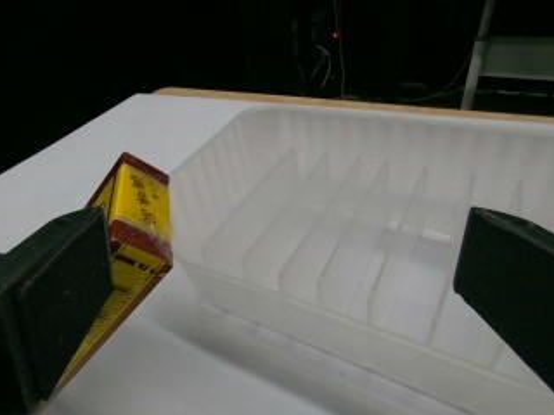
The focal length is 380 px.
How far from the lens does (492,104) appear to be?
1851 mm

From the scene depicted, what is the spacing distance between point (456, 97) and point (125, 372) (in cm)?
203.5

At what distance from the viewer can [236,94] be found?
60.8cm

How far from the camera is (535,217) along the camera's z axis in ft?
0.814

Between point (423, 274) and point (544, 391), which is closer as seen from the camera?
point (544, 391)

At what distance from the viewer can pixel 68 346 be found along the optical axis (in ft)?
0.229

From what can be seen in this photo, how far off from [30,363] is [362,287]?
0.226 meters

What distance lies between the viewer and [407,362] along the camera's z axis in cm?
18.8

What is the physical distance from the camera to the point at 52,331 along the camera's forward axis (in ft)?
0.212

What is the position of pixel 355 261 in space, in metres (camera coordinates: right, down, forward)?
(0.050, 0.035, 0.248)

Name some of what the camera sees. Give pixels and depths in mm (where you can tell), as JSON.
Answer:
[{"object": "tray", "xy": [402, 241]}, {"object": "box", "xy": [134, 211], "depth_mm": 129}]

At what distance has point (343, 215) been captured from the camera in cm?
26.7

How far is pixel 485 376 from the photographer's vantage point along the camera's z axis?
165mm

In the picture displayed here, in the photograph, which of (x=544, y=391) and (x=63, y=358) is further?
(x=544, y=391)

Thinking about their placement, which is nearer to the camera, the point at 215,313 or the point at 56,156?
the point at 215,313

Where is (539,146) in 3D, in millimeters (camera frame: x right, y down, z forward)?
(154, -36, 233)

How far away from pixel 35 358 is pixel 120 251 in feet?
0.192

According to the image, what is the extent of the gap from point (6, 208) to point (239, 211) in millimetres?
320
